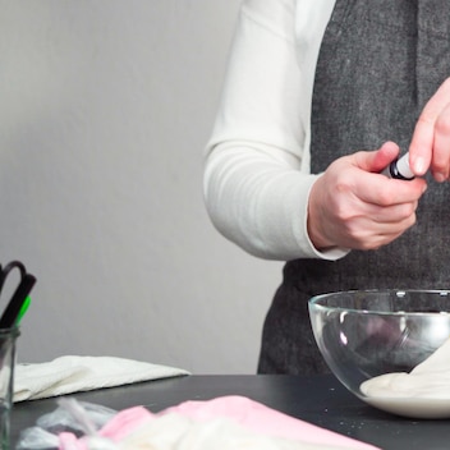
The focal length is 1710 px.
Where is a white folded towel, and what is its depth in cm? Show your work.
Location: (83, 375)
Edges: (14, 381), (188, 372)
Apparent size = sqrt((188 - 14)^2 + (381 - 372)^2) = 174 px
Real size: about 16.2 cm
Distance from the camera = focal length * real size / apparent size = 1710 * 16.2 / 174 = 159.2 cm
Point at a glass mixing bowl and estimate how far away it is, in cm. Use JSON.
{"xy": [426, 331], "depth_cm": 142.3}
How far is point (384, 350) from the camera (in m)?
1.43
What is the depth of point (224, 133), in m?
2.02
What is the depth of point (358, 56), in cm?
197.5
